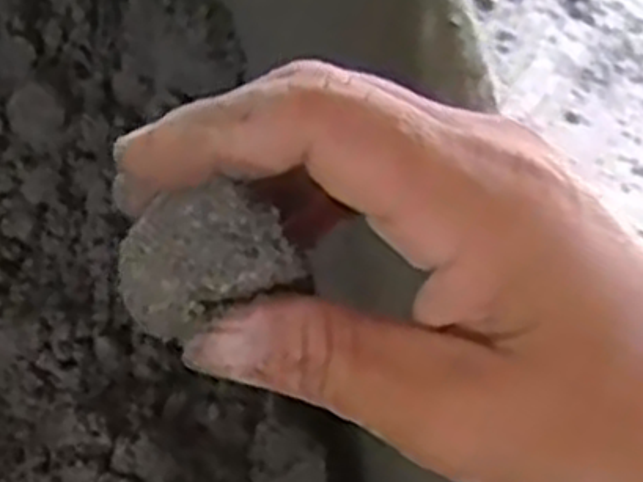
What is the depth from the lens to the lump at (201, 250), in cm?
21.3
